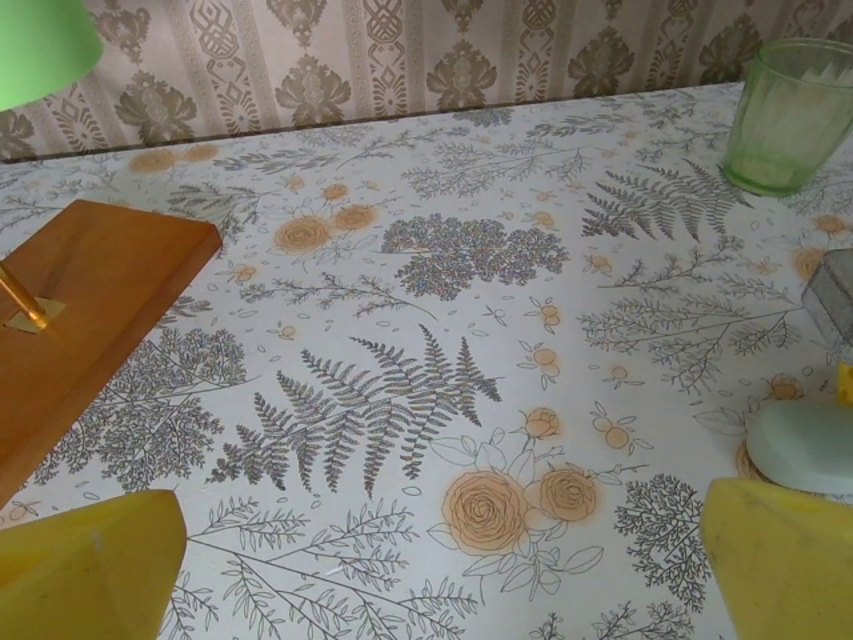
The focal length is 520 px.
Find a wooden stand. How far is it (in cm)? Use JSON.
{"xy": [116, 263], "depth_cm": 34.3}
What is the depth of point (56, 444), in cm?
27.3
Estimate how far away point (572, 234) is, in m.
0.378
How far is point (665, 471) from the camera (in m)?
0.258
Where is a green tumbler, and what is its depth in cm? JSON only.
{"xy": [795, 110], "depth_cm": 34.9}
